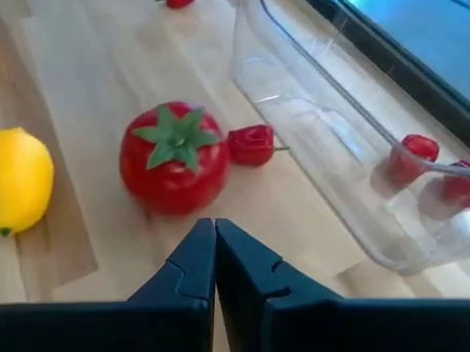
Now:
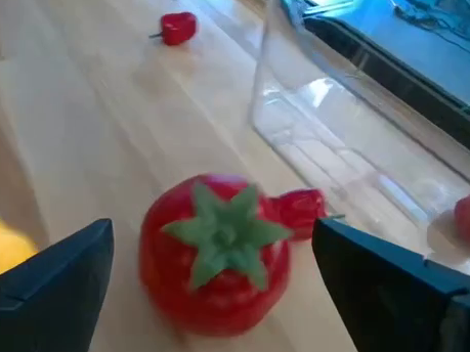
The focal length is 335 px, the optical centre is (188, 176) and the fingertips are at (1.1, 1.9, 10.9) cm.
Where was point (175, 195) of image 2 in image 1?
[147, 113]
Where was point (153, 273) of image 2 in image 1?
[126, 165]
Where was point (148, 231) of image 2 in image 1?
[126, 137]
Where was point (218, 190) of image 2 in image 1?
[175, 110]
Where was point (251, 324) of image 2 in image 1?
[194, 206]
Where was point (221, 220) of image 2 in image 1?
[174, 129]
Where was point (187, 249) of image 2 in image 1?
[149, 146]
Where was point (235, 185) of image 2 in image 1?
[187, 107]
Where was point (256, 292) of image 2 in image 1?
[196, 179]
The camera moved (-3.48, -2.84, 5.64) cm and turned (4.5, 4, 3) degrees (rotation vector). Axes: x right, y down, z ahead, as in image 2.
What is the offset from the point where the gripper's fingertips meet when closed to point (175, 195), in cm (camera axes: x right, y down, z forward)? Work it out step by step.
Same point in image 1: (147, 113)
Lens distortion: small
Without the rotation = (147, 113) rotated by (-4.5, -4, -3) degrees = (121, 142)
Disparity in x = 121 - 175 = -54 px
Pixels from centre = 121 - 188 = -67 px
Depth = (focal length · move right - pixels from centre · move ahead) / disparity = (335 · (-3.48) - (-67) · 5.64) / (-54) = (-1165.8 - (-377.88)) / (-54) = -787.92 / (-54) = 14.6 cm
Right of the camera = (x - centre x) · depth / focal length = (175 - 188) · 14.6 / 335 = -0.6 cm
Down from the camera = (y - centre y) · depth / focal length = (195 - 176) · 14.6 / 335 = 0.8 cm
Offset = (right, down, depth) - fingertips = (-0.6, 0.8, 14.6) - (1.1, 1.9, 10.9) = (-1.7, -1.1, 3.7) cm
If I closed now, would that point be between the fingertips? no
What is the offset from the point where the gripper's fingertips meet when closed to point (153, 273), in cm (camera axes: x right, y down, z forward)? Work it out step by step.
Same point in image 1: (126, 165)
Lens distortion: small
Without the rotation = (126, 165) rotated by (-4.5, -4, -3) degrees = (102, 195)
Disparity in y = 195 - 273 = -78 px
Pixels from centre = 195 - 176 = 19 px
Depth = (focal length · move down - pixels from centre · move ahead) / disparity = (335 · (-2.84) - 19 · 5.64) / (-78) = (-951.4 - 107.16) / (-78) = -1058.56 / (-78) = 13.6 cm
Right of the camera = (x - centre x) · depth / focal length = (153 - 188) · 13.6 / 335 = -1.4 cm
Down from the camera = (y - centre y) · depth / focal length = (273 - 176) · 13.6 / 335 = 3.9 cm
Offset = (right, down, depth) - fingertips = (-1.4, 3.9, 13.6) - (1.1, 1.9, 10.9) = (-2.5, 2.0, 2.7) cm
If I closed now, would that point be between the fingertips? no
